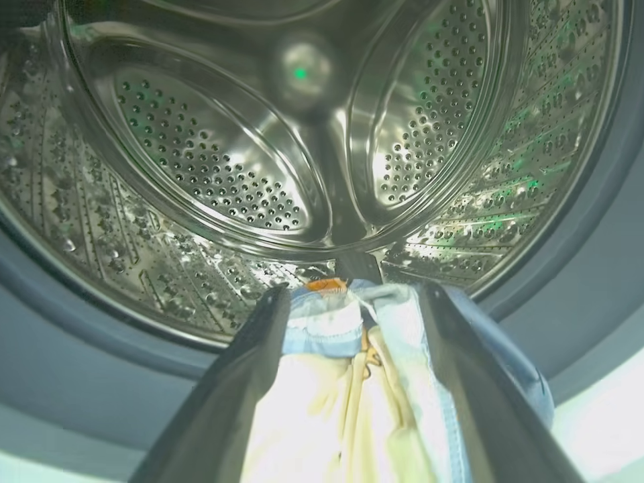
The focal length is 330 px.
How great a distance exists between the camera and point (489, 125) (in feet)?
1.337

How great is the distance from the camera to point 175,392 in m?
0.195

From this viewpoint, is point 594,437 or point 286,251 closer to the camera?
point 594,437

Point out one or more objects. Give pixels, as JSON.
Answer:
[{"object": "steel drum", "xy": [216, 175]}]

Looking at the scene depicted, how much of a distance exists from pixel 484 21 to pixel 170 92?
1.190 ft

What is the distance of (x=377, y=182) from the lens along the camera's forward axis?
45.7cm

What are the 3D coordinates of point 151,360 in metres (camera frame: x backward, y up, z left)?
(-0.202, -0.069, 0.097)

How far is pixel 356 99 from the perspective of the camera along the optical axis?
0.385 metres

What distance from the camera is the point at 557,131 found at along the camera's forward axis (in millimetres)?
307

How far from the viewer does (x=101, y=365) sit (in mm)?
180

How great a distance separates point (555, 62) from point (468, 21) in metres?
0.106

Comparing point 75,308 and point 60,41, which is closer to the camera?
point 75,308

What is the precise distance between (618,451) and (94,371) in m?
0.289

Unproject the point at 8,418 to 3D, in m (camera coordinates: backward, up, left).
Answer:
(-0.129, -0.065, 0.115)

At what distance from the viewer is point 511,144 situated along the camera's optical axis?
0.373 m

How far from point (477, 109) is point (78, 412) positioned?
469 millimetres

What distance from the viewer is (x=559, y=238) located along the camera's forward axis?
17.5 centimetres

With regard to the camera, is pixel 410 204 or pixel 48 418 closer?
pixel 48 418
